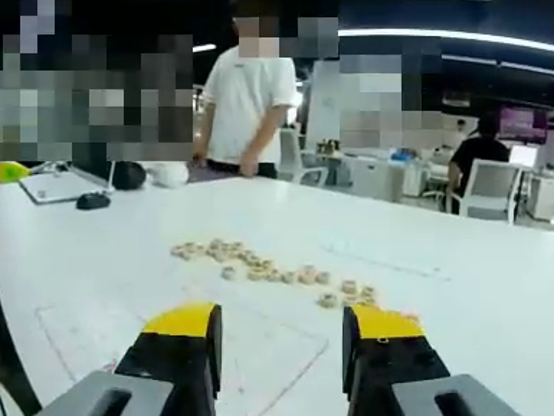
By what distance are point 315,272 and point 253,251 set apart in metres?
0.143

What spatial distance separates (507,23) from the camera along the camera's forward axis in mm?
2305

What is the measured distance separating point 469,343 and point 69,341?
48.3cm

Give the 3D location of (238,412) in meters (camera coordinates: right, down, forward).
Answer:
(-0.035, 0.186, 0.227)

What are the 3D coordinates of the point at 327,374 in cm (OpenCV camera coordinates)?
(5.2, 18.0, 28.5)

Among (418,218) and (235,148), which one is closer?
(418,218)

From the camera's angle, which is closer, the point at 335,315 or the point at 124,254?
the point at 335,315

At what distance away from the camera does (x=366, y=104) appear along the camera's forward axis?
4097 millimetres

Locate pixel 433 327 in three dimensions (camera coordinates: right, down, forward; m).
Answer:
(0.215, 0.175, 0.362)

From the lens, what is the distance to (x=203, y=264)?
514 millimetres

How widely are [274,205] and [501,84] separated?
5.883 m

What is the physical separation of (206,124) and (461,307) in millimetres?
1472

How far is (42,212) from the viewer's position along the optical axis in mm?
587

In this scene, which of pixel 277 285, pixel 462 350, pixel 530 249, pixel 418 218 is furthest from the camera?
pixel 418 218

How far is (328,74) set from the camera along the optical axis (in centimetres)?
435.0

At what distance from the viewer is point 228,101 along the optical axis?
143.6cm

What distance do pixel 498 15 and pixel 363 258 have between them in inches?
141.29

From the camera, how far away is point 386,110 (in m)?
3.942

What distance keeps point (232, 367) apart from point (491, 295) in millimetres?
446

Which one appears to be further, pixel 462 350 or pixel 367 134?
pixel 367 134

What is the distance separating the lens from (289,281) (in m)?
0.486

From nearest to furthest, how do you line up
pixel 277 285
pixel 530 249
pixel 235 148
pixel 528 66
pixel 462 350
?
pixel 462 350 < pixel 277 285 < pixel 530 249 < pixel 235 148 < pixel 528 66

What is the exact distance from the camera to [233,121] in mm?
1440
